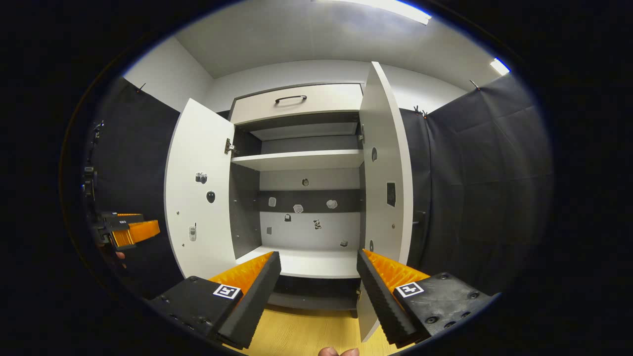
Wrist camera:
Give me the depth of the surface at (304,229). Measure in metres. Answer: Approximately 0.715 metres.
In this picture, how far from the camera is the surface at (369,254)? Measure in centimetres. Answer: Approximately 13.0 centimetres.
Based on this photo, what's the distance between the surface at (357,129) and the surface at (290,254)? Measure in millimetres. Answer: Approximately 644 millimetres.
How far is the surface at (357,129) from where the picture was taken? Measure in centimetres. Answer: Approximately 57.9 centimetres.
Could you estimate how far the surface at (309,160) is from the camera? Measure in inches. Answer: Approximately 20.8 inches.
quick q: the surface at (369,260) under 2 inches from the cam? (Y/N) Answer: N.
